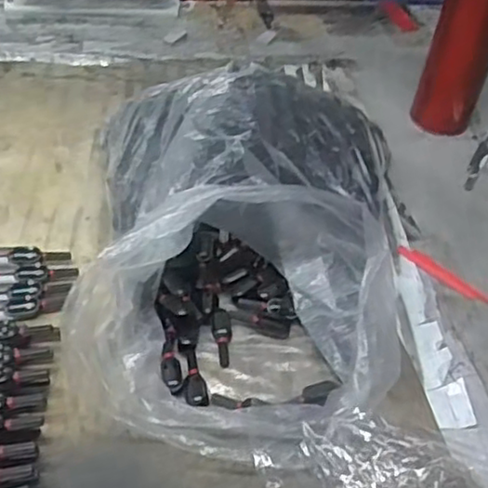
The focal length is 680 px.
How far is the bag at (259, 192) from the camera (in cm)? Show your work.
Edges: (240, 65), (240, 461)
Physical size ~ 27.1 cm
Size in the image = 461 - 65 = 396 px
Distance from the camera = focal length * physical size / size in the image = 680 * 27.1 / 396 = 46.5 cm
